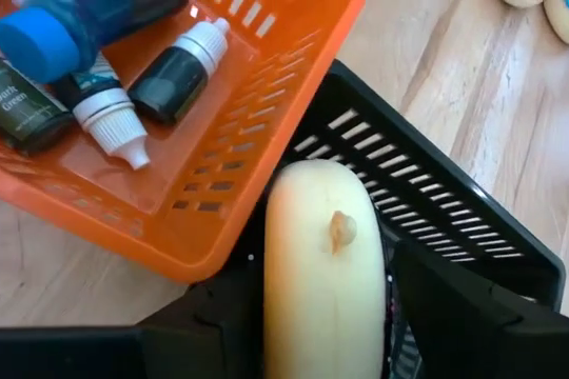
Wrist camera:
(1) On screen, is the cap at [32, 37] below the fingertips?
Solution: No.
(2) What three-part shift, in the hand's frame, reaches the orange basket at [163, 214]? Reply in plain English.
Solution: Approximately 6.0cm to the left, 0.6cm up and 1.7cm forward.
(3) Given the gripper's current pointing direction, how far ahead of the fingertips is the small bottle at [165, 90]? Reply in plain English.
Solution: Something like 2.6cm.
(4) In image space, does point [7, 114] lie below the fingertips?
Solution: No.
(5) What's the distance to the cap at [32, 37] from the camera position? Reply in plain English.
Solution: 8.4cm, roughly.
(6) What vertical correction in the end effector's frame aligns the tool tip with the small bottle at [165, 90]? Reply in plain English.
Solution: For the arm to point straight at the small bottle at [165, 90], its up/down shift in the gripper's frame is 4.9cm up.
